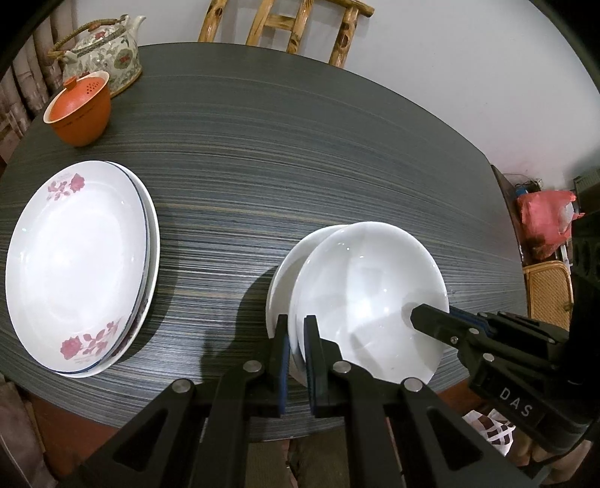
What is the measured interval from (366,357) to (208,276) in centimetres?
13.8

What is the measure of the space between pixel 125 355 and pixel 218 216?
149 mm

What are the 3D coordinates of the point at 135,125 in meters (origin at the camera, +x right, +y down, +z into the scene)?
(-0.192, -0.160, 0.190)

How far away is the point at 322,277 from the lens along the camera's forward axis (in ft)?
0.439

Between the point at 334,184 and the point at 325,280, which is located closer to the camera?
the point at 325,280

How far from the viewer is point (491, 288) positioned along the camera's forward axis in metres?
0.321

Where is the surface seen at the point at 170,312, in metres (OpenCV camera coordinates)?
(-0.101, 0.043, 0.163)

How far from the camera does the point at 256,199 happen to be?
0.699ft

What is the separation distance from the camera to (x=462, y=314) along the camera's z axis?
12.3 centimetres

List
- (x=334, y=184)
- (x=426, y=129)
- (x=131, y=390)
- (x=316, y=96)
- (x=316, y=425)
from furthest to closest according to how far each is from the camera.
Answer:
1. (x=426, y=129)
2. (x=316, y=96)
3. (x=334, y=184)
4. (x=316, y=425)
5. (x=131, y=390)

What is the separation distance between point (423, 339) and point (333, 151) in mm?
234

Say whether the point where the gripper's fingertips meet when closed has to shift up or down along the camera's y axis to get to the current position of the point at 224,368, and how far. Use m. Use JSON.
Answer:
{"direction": "down", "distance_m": 0.053}

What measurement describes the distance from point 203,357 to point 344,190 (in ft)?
0.727

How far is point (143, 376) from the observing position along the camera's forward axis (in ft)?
0.457

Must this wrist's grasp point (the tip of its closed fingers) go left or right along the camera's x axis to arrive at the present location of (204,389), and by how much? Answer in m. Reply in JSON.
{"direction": "left", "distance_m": 0.032}

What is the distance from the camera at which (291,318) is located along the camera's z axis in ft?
0.343

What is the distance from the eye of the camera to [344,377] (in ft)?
0.231

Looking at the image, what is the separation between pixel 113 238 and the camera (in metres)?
0.150

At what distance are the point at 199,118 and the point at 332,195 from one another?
184 millimetres

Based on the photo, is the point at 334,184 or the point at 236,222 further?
the point at 334,184

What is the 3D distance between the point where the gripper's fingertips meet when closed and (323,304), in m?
0.022

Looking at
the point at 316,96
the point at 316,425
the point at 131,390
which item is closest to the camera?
the point at 131,390

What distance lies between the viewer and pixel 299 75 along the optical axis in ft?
0.990

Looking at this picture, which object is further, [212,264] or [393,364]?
[212,264]

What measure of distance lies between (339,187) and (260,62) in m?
0.284

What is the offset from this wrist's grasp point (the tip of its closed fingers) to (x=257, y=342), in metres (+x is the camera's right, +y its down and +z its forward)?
(-0.031, 0.034, 0.048)

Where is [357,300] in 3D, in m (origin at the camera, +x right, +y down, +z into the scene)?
(0.043, 0.029, 0.154)
